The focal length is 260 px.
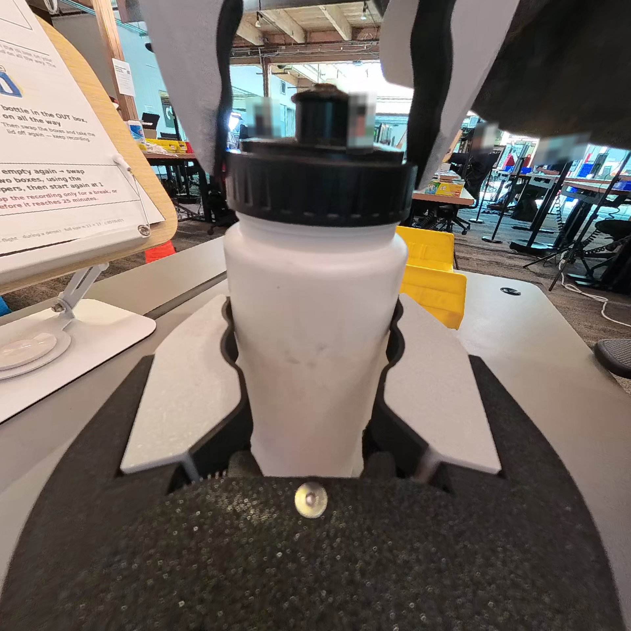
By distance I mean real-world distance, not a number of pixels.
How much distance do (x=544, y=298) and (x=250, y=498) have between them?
2.122 feet

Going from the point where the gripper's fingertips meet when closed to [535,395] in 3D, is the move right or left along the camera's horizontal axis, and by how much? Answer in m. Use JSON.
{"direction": "right", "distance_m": 0.240}

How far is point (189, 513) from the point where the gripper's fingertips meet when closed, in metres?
0.108

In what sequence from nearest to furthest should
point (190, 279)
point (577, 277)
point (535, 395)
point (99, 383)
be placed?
point (99, 383) < point (535, 395) < point (190, 279) < point (577, 277)

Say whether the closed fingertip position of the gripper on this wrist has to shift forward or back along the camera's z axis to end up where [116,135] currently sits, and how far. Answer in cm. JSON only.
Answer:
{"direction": "forward", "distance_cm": 15.2}

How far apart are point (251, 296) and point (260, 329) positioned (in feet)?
0.041

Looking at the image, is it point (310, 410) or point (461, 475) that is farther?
point (310, 410)

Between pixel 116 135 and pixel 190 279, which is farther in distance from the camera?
pixel 190 279

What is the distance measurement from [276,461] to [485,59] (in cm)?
17.5

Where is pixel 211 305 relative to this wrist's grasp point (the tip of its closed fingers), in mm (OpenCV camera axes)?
(-43, 6, -30)

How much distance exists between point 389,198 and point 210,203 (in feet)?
12.100

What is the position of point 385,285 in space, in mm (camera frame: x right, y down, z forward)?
(24, -10, 89)

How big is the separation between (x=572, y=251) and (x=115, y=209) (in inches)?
132.82

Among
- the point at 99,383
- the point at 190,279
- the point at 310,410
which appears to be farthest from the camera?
the point at 190,279

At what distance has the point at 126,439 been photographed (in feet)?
0.206

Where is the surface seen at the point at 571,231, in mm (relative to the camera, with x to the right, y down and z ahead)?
(2871, -946, 2971)

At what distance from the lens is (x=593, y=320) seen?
1.835 metres

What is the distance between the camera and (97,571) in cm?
4.1

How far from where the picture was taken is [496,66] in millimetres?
213

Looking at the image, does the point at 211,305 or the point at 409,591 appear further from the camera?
the point at 211,305

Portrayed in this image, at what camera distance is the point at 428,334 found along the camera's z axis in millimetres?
97

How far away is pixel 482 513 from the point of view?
50 millimetres

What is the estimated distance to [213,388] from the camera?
0.076 metres

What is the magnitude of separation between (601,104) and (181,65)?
291 millimetres

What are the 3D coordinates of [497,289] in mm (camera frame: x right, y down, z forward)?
(364, -52, 530)

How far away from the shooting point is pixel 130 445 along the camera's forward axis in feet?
0.202

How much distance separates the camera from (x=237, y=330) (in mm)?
109
